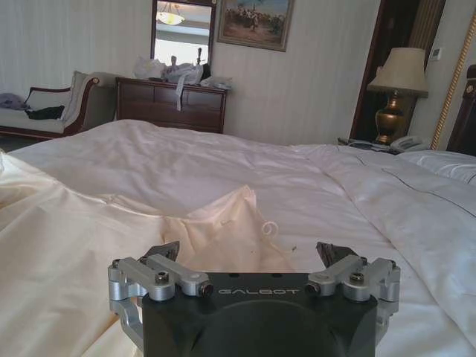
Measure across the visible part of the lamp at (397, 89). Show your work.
Real span ≈ 57.1 cm
Opposite edges: (394, 48), (400, 124)
Span in pixels = sqrt((400 - 394)^2 + (124 - 48)^2) = 76 px
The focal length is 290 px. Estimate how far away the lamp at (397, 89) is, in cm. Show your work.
Depth = focal length * real span / span in pixels = 290 * 57.1 / 76 = 217.9 cm
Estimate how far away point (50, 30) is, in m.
3.357
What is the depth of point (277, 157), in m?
1.326
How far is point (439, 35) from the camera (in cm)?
219.9
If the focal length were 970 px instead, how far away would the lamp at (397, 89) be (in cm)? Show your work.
Depth = focal length * real span / span in pixels = 970 * 57.1 / 76 = 728.8 cm
